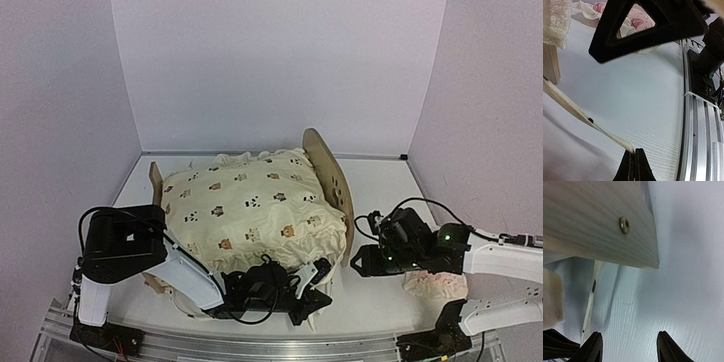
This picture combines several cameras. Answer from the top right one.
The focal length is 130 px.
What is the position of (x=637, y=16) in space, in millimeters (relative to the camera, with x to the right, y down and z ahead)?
(10, -183, 284)

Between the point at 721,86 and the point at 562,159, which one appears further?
the point at 721,86

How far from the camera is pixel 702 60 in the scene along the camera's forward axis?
273 mm

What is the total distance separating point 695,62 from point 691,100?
124 millimetres

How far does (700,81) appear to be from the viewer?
0.267m

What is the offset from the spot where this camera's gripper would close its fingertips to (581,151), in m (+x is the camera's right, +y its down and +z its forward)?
(-0.060, 0.017, 0.030)

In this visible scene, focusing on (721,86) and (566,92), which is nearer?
(566,92)

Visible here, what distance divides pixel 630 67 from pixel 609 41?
6.22 inches

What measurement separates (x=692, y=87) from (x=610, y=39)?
21.5cm

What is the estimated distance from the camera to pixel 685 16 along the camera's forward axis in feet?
0.203

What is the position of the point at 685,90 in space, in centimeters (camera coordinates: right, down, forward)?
(10.7, 0.1, 25.2)

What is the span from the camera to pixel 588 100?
0.556 ft

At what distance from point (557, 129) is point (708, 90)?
11.61 inches

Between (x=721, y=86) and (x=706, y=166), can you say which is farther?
(x=721, y=86)

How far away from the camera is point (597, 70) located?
21.0 centimetres

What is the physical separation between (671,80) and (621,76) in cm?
10.7

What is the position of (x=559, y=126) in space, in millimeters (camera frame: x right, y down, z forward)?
(-89, 43, 132)

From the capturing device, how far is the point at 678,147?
16.5 cm

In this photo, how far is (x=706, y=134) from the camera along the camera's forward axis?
0.608ft

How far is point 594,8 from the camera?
0.288 m

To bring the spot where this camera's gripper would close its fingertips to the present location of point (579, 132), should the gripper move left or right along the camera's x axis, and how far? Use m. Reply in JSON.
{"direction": "left", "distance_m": 0.066}

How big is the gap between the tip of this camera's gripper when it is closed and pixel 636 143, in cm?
6.1

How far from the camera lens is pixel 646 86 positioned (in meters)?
0.224

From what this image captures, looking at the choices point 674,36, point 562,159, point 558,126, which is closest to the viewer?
point 674,36

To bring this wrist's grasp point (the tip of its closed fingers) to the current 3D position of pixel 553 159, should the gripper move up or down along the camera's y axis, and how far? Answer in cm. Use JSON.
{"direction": "down", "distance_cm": 2.3}

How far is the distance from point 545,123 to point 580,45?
0.174 m

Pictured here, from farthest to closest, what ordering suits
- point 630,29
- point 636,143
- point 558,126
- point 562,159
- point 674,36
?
1. point 630,29
2. point 636,143
3. point 558,126
4. point 562,159
5. point 674,36
